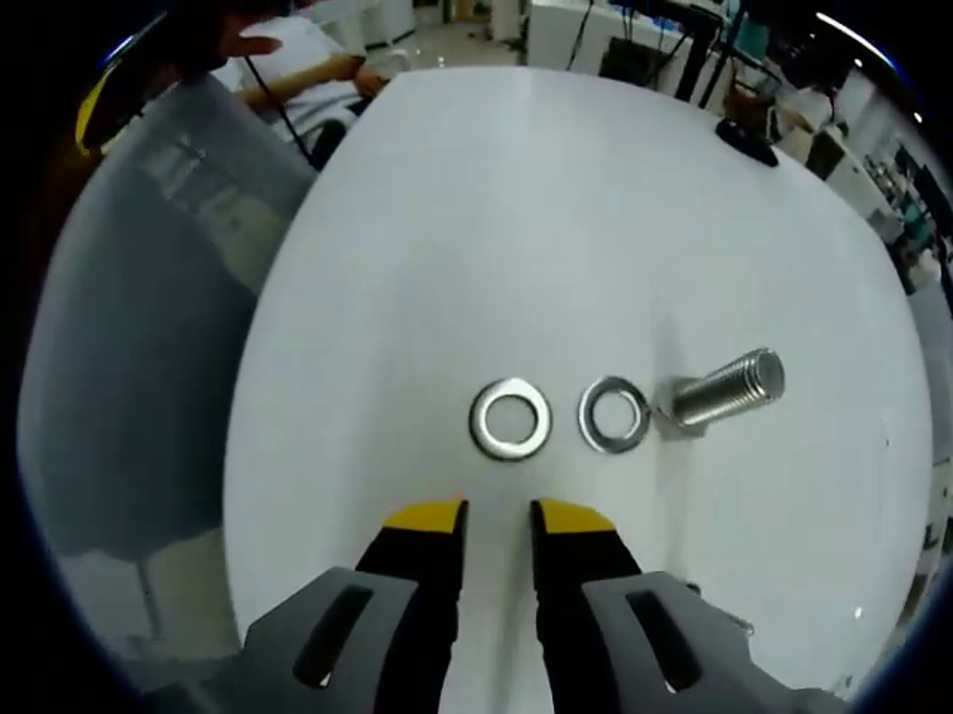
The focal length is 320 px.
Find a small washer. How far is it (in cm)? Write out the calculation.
Position in the image: (501, 449)
Opposite edges: (472, 432), (549, 407)
Span in pixels = sqrt((549 - 472)^2 + (432 - 407)^2) = 81 px
Actual span: about 3.5 cm
Distance from the camera = focal length * actual span / span in pixels = 320 * 3.5 / 81 = 13.8 cm
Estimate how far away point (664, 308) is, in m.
0.152
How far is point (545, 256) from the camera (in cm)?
16.4
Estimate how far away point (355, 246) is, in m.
0.170
